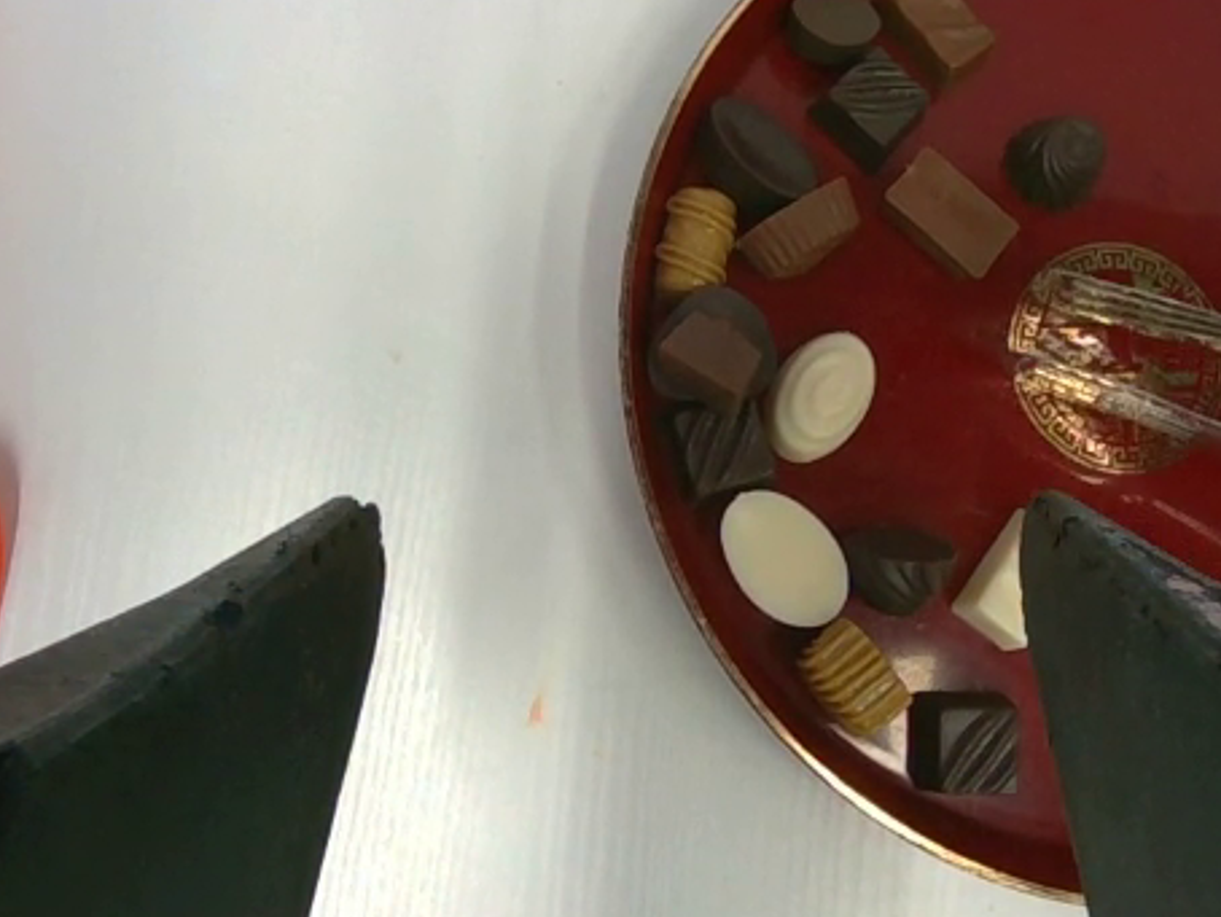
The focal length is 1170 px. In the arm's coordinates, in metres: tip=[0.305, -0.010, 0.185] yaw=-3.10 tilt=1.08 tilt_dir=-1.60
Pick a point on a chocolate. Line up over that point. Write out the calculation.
Chocolate: at (950, 219)
Going straight down, the gripper lands at: (620, 560)
Error right in the image ≈ 0.092 m
Error up in the image ≈ 0.096 m
Image right, in the arm's axes = (cos(yaw), sin(yaw)) = (cos(-3.10), sin(-3.10)) = (-0.999, -0.042)
Image up, in the arm's axes = (-sin(yaw), cos(yaw)) = (0.042, -0.999)
Move = error right × image right + error up × image up = 0.092 × (-0.999, -0.042) + 0.096 × (0.042, -0.999) = (-0.088, -0.100) m
Goal = tip + move = (0.305, -0.010) + (-0.088, -0.100) = (0.217, -0.110) m
Length of the move = √((-0.088)² + (-0.100)²) = 0.133 m
Lined up to begin with (within 0.02 m)? 0.133 ≥ 0.02, so no
